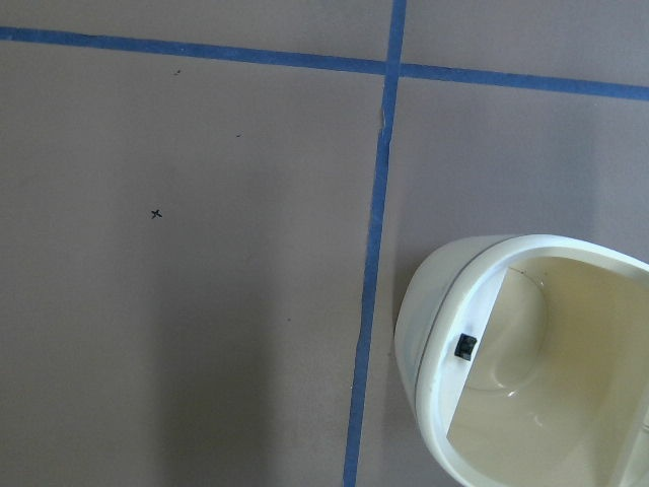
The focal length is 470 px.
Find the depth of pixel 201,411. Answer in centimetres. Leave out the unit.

36.3

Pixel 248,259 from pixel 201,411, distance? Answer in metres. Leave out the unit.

0.124

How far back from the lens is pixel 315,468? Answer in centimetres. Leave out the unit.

36.5

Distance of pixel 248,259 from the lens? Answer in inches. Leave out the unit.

14.1

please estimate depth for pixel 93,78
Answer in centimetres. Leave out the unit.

35.2

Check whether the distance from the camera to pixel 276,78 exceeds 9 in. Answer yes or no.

Yes

